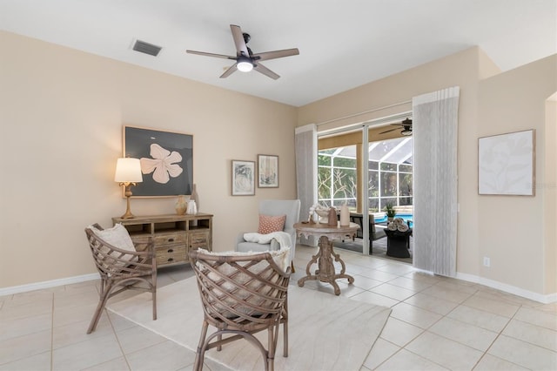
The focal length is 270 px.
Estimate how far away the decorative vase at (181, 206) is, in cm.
419.5
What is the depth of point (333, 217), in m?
3.326
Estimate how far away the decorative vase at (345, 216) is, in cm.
339.8
